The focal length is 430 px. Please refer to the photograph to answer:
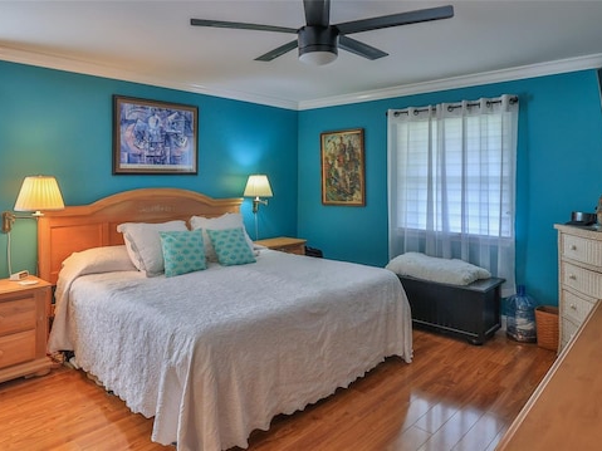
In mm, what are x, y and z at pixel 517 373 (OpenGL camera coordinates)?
(1547, -1066, -3183)

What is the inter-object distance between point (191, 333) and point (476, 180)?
3.13 m

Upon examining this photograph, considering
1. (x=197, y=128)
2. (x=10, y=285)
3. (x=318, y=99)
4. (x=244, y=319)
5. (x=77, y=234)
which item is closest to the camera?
(x=244, y=319)

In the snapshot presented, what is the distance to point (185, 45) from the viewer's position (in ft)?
10.1

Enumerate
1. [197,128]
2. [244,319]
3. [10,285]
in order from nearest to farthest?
[244,319] → [10,285] → [197,128]

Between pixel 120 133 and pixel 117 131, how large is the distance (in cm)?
3

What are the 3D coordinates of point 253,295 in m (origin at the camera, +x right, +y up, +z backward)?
(-0.30, -0.44, -2.69)

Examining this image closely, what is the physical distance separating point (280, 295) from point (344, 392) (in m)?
0.79

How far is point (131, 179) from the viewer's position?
3895 millimetres

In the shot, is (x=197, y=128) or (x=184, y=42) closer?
(x=184, y=42)

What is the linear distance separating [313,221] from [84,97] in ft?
9.81

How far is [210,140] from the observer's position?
14.9ft

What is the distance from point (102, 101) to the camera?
11.9 ft

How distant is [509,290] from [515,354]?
2.21 feet

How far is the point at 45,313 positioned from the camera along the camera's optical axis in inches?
115

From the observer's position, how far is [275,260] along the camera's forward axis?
3796mm

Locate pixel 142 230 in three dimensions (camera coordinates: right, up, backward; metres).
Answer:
(-1.29, -0.04, -3.42)

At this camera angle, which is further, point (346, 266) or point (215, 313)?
point (346, 266)

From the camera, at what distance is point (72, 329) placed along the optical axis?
303cm

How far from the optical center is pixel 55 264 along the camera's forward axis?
10.9 feet

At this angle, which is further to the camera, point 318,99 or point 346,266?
point 318,99

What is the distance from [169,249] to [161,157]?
122cm

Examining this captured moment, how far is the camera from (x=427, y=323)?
13.2ft
